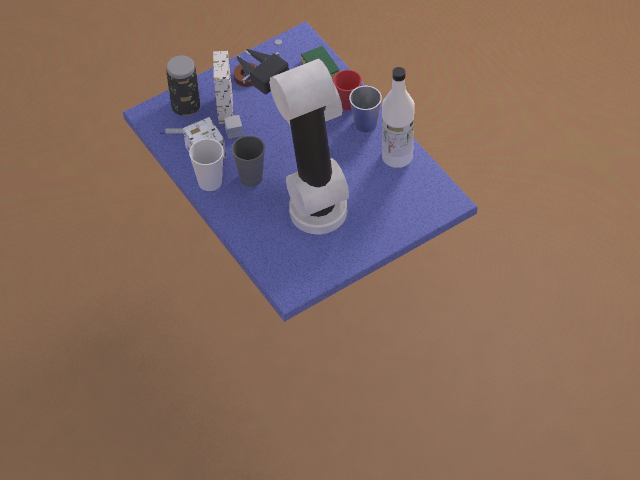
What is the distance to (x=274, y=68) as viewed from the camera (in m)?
3.981

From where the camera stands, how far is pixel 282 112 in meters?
3.699

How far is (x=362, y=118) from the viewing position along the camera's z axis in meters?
4.059

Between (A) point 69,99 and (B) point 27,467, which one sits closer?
(B) point 27,467

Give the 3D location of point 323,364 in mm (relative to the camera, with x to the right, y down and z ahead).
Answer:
(10, 344, 4609)

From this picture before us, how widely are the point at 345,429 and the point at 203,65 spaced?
4.596ft

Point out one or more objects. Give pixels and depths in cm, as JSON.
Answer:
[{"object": "block", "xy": [233, 126], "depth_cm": 408.4}]

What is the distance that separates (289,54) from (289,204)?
0.511m

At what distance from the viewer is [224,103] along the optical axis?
4078 mm

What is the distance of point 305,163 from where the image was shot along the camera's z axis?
379.0cm

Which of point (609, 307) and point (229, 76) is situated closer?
point (229, 76)

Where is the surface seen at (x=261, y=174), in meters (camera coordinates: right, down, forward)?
(-0.140, -0.157, 3.999)

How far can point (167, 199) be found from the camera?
4.970 metres

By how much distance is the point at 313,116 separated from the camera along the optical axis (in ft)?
12.127

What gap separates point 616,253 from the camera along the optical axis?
4.808 m

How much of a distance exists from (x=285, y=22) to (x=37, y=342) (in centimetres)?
139.6

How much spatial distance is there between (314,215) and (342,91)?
1.174 feet

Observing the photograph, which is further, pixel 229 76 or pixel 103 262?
pixel 103 262
